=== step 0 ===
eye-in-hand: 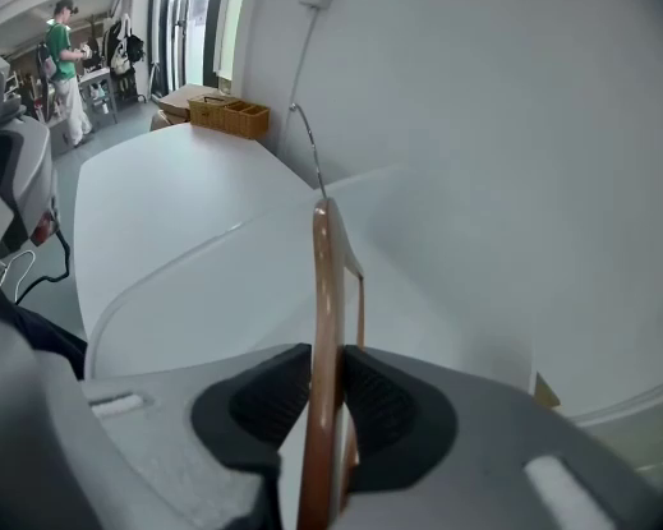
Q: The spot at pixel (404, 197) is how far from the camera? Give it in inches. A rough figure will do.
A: 19 in
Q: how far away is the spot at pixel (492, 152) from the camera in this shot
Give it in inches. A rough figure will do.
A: 12 in
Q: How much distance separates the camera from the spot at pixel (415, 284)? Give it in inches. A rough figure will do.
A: 20 in
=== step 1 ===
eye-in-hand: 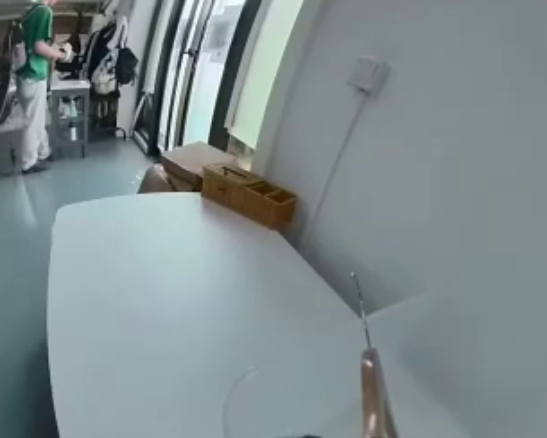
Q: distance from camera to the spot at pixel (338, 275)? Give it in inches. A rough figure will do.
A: 31 in
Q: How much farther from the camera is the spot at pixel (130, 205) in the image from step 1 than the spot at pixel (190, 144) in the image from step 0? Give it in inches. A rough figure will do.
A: 14 in
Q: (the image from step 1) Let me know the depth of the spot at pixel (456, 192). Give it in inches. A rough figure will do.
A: 20 in
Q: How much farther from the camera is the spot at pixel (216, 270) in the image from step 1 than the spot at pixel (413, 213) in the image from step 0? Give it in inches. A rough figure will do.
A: 6 in
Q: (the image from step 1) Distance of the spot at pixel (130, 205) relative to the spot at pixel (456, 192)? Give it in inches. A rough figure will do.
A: 35 in
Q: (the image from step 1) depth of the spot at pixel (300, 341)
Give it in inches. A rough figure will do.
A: 20 in
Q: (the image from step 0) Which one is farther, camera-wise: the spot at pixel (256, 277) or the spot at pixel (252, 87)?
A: the spot at pixel (252, 87)
